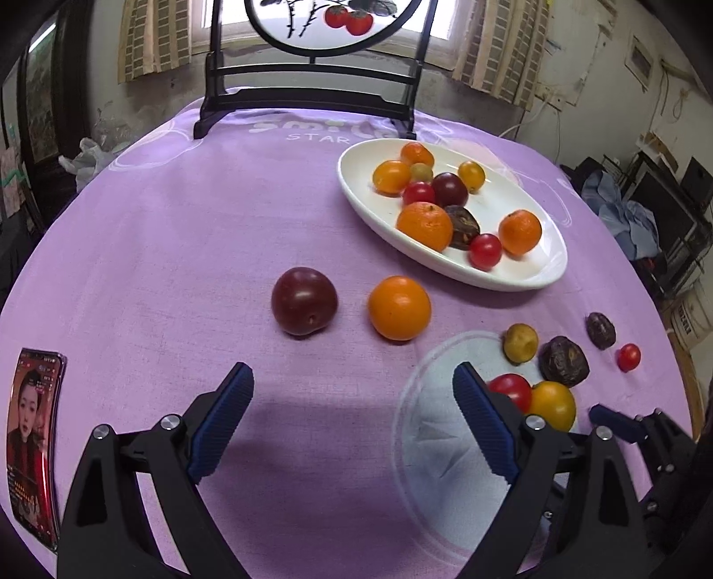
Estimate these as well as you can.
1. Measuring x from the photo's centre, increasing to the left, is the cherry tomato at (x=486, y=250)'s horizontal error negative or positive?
Negative
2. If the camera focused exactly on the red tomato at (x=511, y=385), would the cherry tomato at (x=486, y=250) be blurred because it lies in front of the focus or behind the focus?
Behind the focus
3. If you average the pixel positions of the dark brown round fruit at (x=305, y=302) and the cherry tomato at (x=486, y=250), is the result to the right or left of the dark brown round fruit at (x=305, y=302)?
Right
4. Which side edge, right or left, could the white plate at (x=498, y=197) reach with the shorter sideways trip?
Right
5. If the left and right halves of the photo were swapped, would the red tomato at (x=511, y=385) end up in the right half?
No
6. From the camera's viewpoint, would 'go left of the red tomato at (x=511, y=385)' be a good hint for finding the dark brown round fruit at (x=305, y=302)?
Yes
